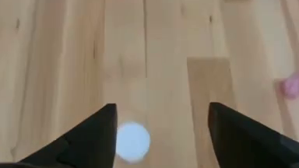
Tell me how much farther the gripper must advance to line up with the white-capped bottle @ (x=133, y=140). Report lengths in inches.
approx. 2 inches
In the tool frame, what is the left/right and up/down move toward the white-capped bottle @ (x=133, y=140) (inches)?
1 inch to the left and 2 inches down
